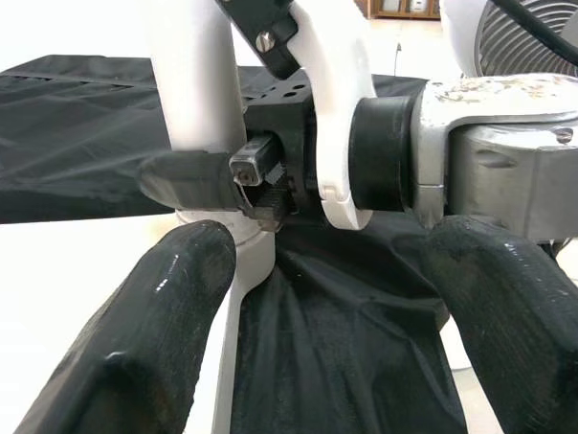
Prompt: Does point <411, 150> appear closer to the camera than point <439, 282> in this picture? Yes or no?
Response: no

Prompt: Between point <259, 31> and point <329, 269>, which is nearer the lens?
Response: point <259, 31>

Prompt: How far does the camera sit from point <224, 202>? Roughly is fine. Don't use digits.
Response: fifteen centimetres

